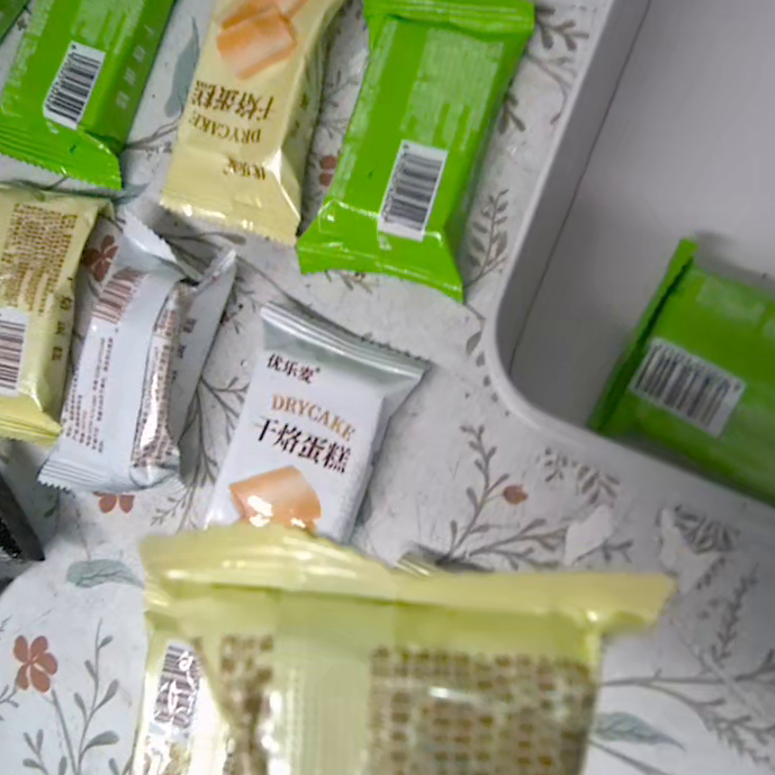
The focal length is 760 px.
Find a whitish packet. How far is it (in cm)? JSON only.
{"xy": [153, 315], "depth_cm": 22.7}
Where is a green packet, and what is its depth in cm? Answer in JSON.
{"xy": [746, 385], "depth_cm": 19.0}
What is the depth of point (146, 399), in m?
0.229
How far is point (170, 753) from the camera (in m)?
0.222
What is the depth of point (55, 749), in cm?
25.7
